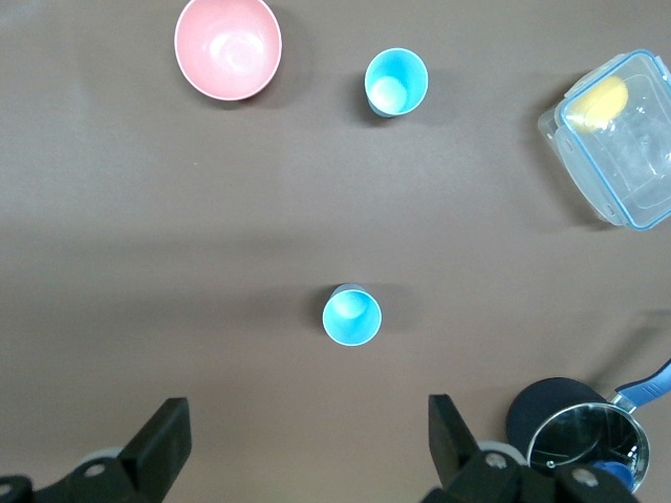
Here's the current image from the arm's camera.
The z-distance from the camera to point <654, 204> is 21.3 inches.
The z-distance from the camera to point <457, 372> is 24.9 inches.
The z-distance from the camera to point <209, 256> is 23.8 inches.
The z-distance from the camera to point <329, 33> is 21.7 inches.
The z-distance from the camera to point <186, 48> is 20.7 inches.
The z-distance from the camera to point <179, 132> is 22.6 inches.
